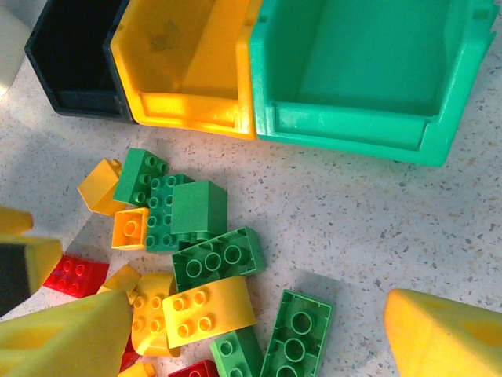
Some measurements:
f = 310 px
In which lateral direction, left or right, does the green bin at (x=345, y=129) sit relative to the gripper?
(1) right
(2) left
1
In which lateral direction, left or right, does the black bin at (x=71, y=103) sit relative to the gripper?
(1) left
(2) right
1
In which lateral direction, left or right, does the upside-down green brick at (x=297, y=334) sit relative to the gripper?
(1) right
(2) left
1
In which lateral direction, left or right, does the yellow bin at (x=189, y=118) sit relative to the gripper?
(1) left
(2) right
1
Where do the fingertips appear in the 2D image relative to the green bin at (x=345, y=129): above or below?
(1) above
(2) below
2
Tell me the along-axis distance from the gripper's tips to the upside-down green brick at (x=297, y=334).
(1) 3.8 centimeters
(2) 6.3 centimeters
2
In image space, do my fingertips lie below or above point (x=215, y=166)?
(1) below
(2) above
1
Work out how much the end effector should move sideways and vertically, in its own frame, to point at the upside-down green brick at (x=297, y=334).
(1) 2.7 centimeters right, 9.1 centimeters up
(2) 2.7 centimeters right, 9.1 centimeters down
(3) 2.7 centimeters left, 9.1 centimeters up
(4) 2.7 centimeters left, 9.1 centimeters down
2
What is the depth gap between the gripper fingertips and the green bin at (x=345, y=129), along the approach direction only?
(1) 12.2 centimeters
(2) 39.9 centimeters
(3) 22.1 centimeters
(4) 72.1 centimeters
1
